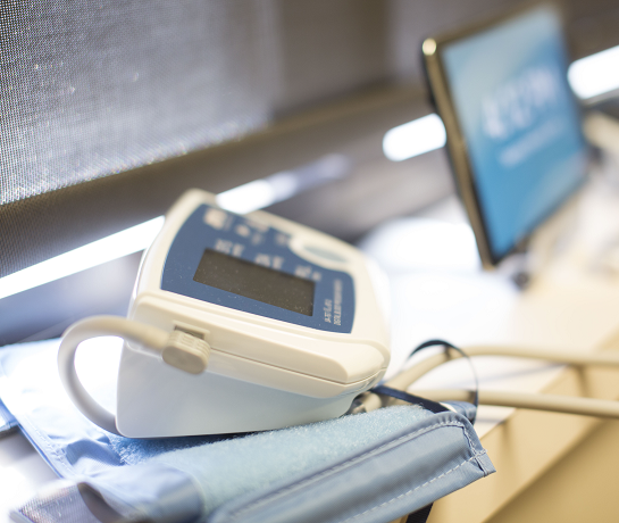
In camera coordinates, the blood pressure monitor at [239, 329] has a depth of 401 mm.
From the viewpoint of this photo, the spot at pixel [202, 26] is 561 mm away.
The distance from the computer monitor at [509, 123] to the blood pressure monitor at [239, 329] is 280 mm.
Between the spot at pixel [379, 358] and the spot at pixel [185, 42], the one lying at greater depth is the spot at pixel [185, 42].
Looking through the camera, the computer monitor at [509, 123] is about 573 mm away.
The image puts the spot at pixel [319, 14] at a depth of 630 mm.
